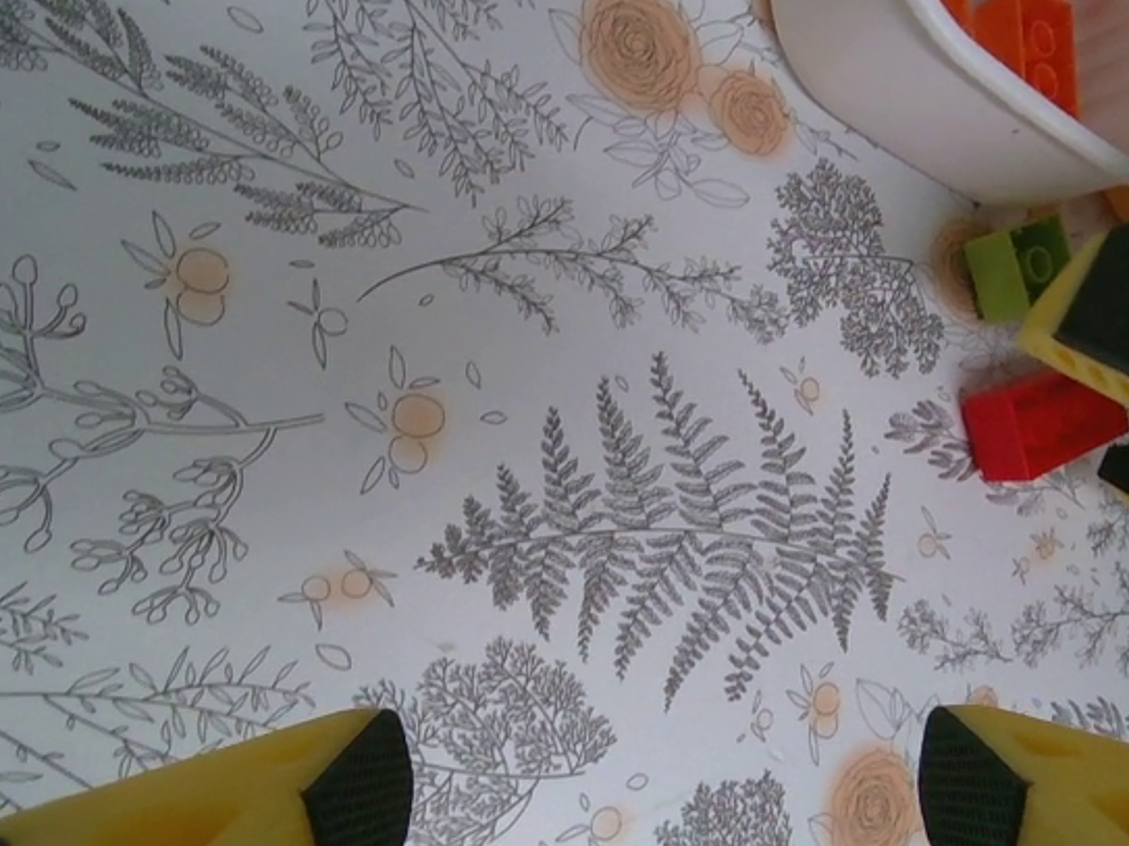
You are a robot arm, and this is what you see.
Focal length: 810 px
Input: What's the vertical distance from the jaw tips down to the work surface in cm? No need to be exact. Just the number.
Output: 12
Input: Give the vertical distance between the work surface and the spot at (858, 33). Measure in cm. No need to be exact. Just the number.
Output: 4
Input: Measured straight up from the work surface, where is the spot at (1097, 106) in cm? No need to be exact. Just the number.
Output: 2
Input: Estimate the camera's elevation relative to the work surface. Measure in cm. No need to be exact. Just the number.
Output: 21
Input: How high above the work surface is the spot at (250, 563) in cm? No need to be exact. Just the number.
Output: 0
